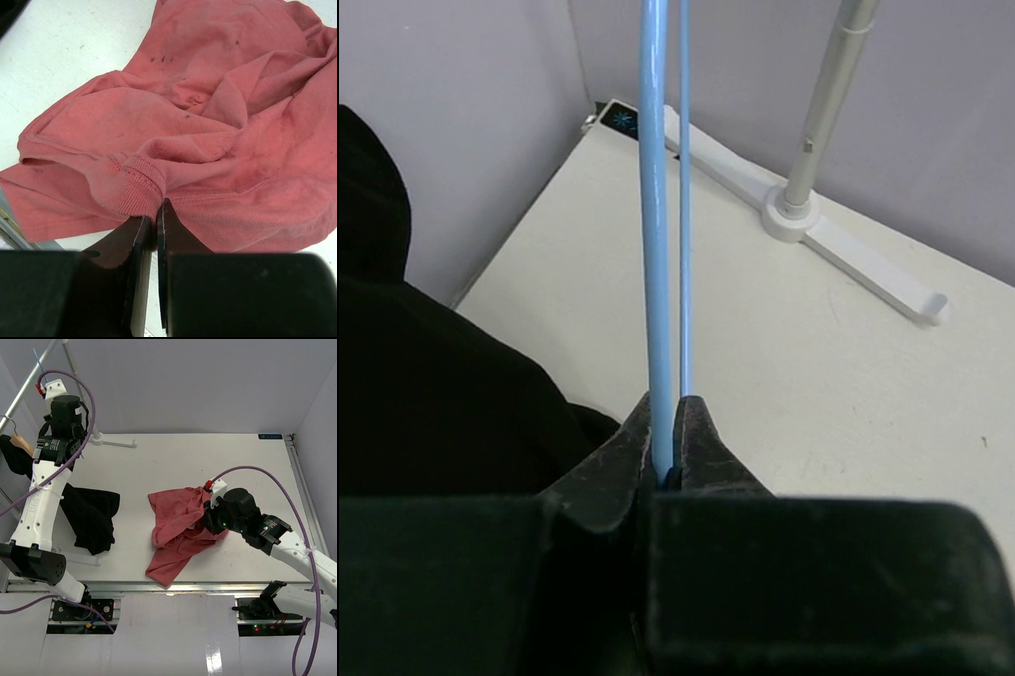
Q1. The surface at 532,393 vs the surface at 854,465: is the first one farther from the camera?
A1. No

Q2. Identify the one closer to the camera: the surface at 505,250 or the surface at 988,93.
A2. surface at 988,93

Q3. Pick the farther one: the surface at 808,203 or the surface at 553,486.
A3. surface at 808,203

